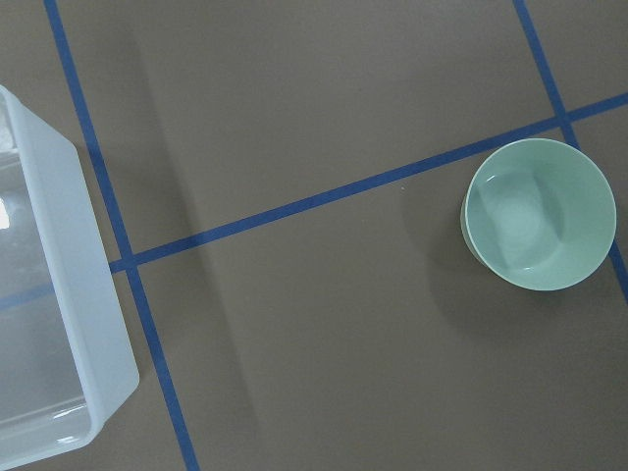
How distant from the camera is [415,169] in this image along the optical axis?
39.7 centimetres

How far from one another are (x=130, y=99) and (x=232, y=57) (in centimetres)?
9.5

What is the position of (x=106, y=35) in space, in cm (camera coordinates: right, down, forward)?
(-18.2, -17.7, 39.8)

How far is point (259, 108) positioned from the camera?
397 millimetres

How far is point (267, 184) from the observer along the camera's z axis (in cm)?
39.3

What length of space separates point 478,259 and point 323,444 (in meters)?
0.20

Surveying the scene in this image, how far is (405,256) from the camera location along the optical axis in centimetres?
39.2

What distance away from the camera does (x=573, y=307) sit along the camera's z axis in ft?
1.29

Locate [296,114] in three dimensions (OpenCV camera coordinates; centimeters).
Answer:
(-1.5, -10.8, 39.8)

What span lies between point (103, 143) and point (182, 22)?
127mm

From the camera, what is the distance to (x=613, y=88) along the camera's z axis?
0.41m

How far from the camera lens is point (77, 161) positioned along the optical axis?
0.38 m

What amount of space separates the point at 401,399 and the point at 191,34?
0.36 metres

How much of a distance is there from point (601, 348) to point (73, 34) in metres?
0.53

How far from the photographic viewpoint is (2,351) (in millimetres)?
378

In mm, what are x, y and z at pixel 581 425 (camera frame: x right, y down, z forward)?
(227, 159, 386)

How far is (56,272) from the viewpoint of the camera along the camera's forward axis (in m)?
0.29

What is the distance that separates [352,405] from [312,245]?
13.8 centimetres
